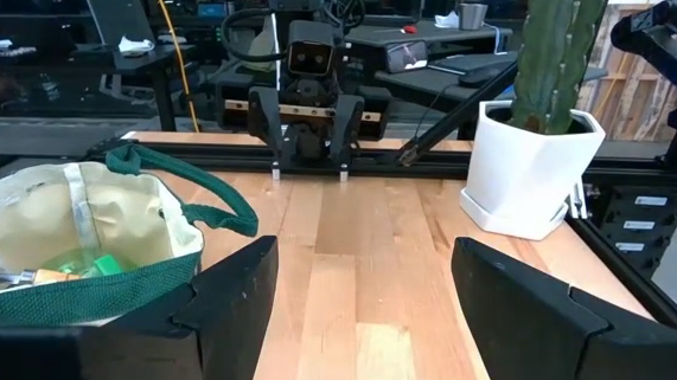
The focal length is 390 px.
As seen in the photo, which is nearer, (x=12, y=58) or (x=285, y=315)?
(x=285, y=315)

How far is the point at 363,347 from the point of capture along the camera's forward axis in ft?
1.098

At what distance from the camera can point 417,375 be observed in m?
0.312

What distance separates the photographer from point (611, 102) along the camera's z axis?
344.9 cm

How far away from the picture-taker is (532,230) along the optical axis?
0.481 metres

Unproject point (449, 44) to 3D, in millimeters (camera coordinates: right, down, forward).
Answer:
(347, -457, 1202)

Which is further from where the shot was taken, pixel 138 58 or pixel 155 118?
pixel 155 118

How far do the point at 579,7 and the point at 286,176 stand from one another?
43.6 centimetres

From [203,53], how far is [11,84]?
169.1cm

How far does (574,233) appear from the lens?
50.5 cm

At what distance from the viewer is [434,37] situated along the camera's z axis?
1.171 m

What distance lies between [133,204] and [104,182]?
2.8 centimetres

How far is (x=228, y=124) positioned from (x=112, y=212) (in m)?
0.173

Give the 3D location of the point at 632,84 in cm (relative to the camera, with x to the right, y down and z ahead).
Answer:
(256.9, -92.5, 338.2)

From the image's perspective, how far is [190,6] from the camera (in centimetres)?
324.7

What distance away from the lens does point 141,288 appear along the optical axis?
19.5 cm

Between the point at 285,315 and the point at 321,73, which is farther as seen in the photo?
the point at 321,73

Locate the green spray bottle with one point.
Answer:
(77, 264)
